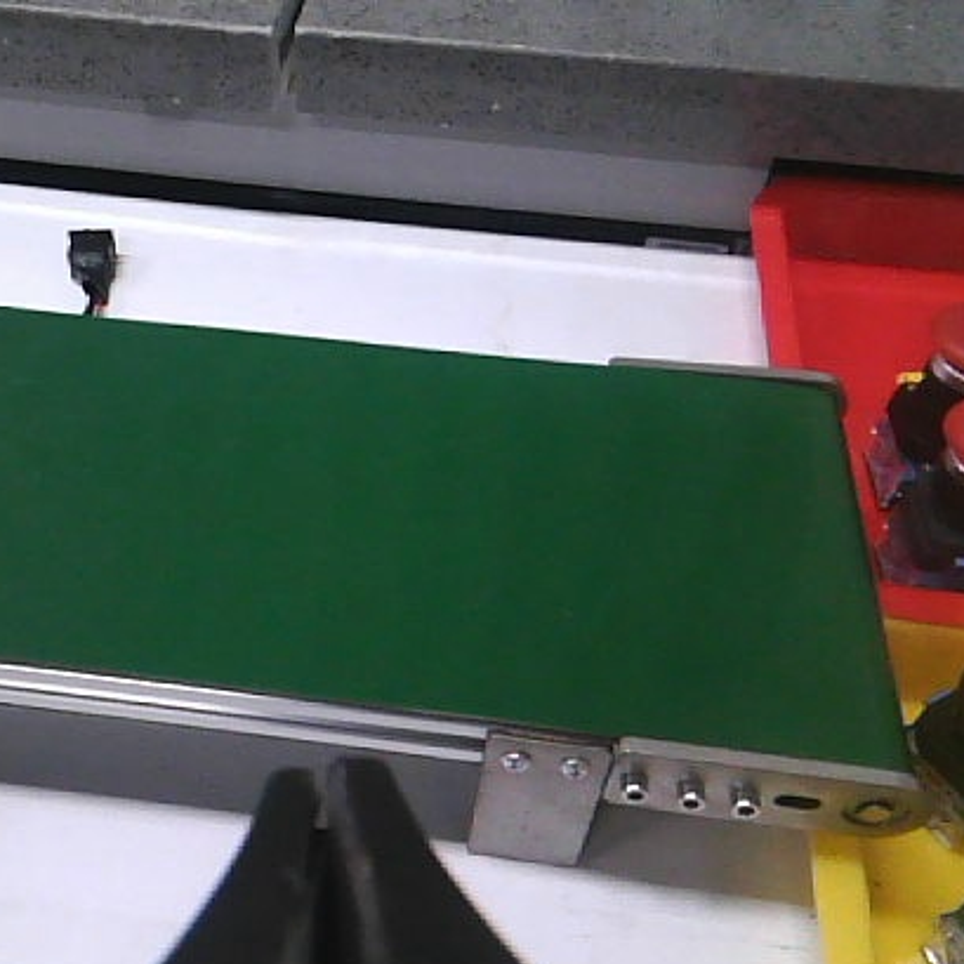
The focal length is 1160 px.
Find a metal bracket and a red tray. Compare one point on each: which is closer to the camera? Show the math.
Metal bracket: pixel (540, 783), depth: about 32.2 cm
Red tray: pixel (859, 258), depth: about 53.9 cm
Comparison: 32.2 < 53.9
Closer to the camera: metal bracket
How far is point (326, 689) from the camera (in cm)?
31.7
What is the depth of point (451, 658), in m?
0.32
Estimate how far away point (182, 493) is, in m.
0.36
